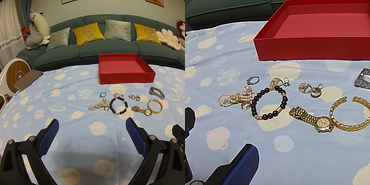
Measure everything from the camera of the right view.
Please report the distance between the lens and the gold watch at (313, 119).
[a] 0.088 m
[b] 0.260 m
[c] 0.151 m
b
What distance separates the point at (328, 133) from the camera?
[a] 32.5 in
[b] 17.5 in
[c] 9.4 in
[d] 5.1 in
c
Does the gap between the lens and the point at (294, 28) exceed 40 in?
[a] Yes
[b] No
b
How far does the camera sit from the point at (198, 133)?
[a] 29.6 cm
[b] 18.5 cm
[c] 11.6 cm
a
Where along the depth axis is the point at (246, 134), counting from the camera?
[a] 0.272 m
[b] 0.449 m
a
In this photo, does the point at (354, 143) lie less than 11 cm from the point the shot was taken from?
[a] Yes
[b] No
b
